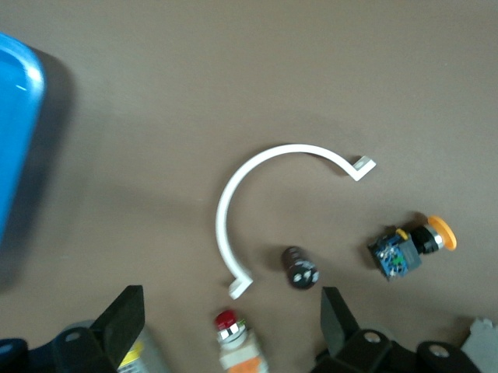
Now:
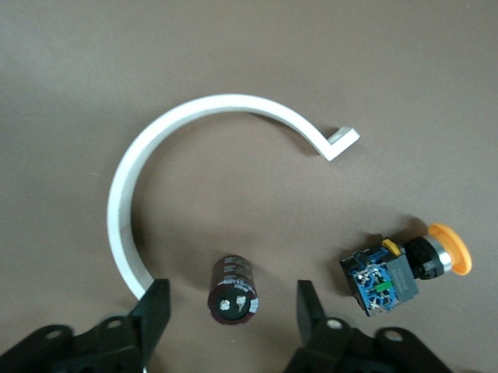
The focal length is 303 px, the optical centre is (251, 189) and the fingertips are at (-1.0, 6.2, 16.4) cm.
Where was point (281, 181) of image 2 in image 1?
[324, 195]
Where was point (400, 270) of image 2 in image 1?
[408, 249]
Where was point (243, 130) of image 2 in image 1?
[297, 162]
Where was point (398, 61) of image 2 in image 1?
[399, 108]
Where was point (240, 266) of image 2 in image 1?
[302, 253]
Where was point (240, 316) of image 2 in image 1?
[307, 284]
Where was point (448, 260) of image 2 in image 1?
[441, 240]
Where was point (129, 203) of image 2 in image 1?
[227, 218]
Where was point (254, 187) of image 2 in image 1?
[305, 200]
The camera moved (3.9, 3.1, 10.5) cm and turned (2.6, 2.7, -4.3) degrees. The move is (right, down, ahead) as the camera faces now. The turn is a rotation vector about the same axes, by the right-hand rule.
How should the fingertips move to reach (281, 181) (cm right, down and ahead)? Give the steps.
Same point in image 1: (324, 195)
Lens distortion: small
Without the rotation = (324, 195) rotated by (-2.6, -2.7, 4.3) degrees = (308, 214)
Disparity in y = 214 − 181 = 33 px
Pixels from centre = 214 − 189 = 25 px
Depth = (focal length × move down − pixels from centre × move ahead) ÷ disparity = (303 × 3.1 − 25 × 10.5) ÷ 33 = (939.3 − 262.5) ÷ 33 = 676.8 ÷ 33 = 20.5 cm
Right of the camera = (x − centre x) × depth ÷ focal length = (281 − 251) × 20.5 ÷ 303 = 2.0 cm
Down from the camera = (y − centre y) × depth ÷ focal length = (181 − 189) × 20.5 ÷ 303 = -0.5 cm
From the fingertips = (right, down, depth) − fingertips = (2.0, -0.5, 20.5) − (-1.0, 6.2, 16.4) = (3.0, -6.7, 4.1) cm
If I closed now, would that point be between the fingertips? no
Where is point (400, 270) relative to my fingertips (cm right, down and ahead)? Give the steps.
Same point in image 1: (408, 249)
Lens distortion: small
Without the rotation = (408, 249) rotated by (-2.6, -2.7, 4.3) degrees = (387, 273)
Disparity in x = 387 − 400 = -13 px
Pixels from centre = 387 − 251 = 136 px
Depth = (focal length × move right − pixels from centre × move ahead) ÷ disparity = (303 × 3.9 − 136 × 10.5) ÷ (-13) = (1181.7 − 1428) ÷ (-13) = -246.3 ÷ (-13) = 18.9 cm
Right of the camera = (x − centre x) × depth ÷ focal length = (400 − 251) × 18.9 ÷ 303 = 9.3 cm
Down from the camera = (y − centre y) × depth ÷ focal length = (270 − 189) × 18.9 ÷ 303 = 5.1 cm
From the fingertips = (right, down, depth) − fingertips = (9.3, 5.1, 18.9) − (-1.0, 6.2, 16.4) = (10.3, -1.1, 2.5) cm
If I closed now, would that point be between the fingertips? no
